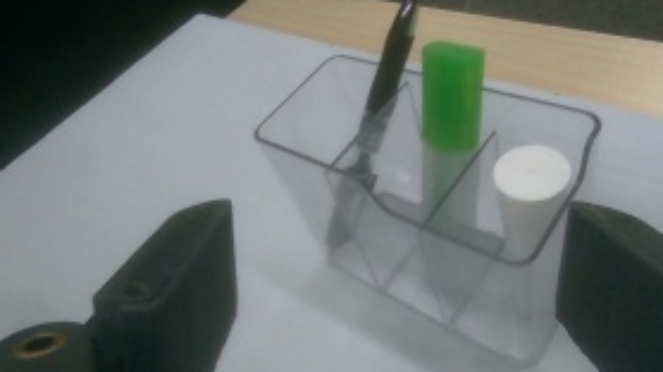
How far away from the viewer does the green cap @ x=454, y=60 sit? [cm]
19.8 cm
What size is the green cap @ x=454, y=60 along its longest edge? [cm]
4.3 cm
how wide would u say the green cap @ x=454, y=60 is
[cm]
2.3 cm
